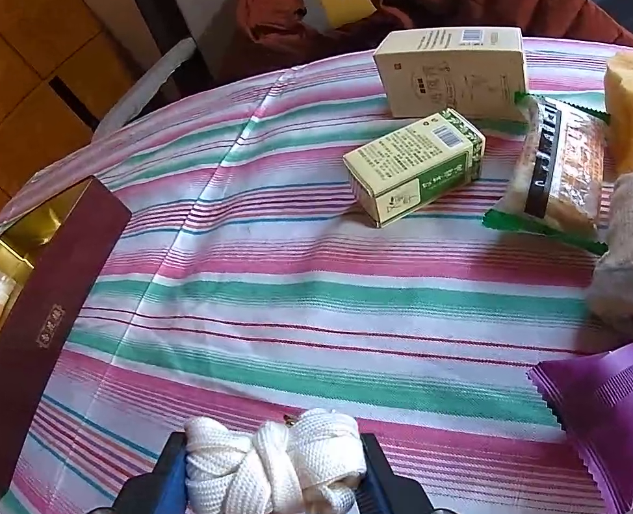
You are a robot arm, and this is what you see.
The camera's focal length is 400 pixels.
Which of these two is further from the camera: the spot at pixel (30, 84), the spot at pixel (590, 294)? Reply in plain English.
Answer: the spot at pixel (30, 84)
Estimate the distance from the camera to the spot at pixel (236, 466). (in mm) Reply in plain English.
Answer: Somewhere near 90 millimeters.
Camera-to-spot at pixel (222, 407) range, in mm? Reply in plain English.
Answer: It's about 172 millimeters away.
